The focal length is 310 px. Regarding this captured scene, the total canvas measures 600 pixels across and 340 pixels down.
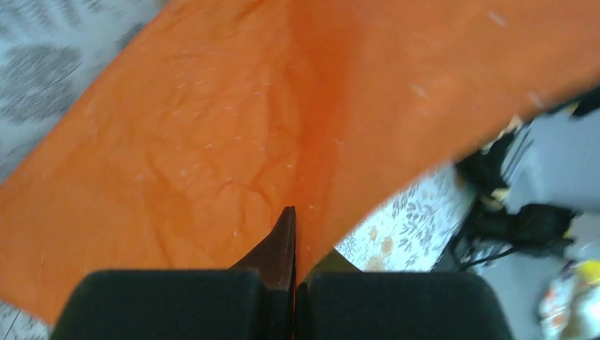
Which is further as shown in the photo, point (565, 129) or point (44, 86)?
point (565, 129)

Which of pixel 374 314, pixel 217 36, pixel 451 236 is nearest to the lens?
pixel 374 314

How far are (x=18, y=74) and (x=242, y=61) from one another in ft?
0.60

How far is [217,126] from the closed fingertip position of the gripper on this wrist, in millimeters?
188

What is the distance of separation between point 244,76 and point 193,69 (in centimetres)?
5.0

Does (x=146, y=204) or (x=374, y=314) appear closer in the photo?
(x=374, y=314)

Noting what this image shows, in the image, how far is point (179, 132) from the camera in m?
0.29

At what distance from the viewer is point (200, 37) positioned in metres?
0.30

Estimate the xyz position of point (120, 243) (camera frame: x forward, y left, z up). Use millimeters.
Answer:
(263, 158, -61)

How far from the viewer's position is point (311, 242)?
0.321ft

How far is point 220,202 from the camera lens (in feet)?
1.00

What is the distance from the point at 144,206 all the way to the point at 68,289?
85 mm

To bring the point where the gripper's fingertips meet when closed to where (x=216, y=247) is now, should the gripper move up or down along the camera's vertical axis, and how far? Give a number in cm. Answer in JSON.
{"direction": "down", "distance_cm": 5.4}

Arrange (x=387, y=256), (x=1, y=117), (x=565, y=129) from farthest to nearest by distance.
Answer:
(x=565, y=129), (x=387, y=256), (x=1, y=117)

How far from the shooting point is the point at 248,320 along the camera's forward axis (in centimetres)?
3.4

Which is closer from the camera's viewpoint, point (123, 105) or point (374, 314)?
point (374, 314)

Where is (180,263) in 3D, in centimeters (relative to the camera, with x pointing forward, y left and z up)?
(28.3, 11.4, -8.4)

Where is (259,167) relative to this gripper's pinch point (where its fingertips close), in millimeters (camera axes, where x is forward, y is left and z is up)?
(171, 42, 25)

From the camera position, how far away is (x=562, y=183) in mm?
768

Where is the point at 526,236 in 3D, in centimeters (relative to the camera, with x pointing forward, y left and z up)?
(49.7, -37.1, -10.5)

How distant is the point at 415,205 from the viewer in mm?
503

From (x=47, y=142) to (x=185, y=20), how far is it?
6.35 inches

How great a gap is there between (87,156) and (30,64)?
0.08 meters

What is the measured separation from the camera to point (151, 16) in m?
0.28

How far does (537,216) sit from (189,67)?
566 millimetres

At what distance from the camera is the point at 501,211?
0.57 m

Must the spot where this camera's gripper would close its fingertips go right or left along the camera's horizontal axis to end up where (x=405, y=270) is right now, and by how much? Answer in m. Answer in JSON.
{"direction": "right", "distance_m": 0.168}
